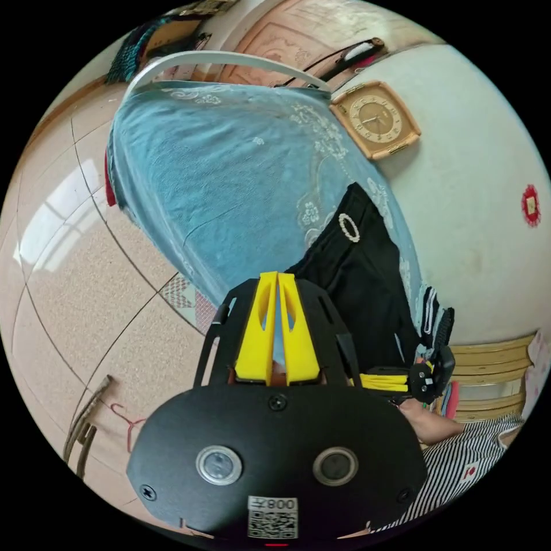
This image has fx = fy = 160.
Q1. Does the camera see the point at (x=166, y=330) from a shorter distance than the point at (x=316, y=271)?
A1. no

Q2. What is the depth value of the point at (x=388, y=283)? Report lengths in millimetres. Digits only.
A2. 529

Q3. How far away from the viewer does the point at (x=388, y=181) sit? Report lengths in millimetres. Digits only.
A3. 892

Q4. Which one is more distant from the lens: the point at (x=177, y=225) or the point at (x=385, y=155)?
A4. point at (x=385, y=155)

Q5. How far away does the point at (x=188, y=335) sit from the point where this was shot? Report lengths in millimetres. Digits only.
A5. 762

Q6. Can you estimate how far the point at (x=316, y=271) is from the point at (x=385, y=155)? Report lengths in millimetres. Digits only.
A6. 962

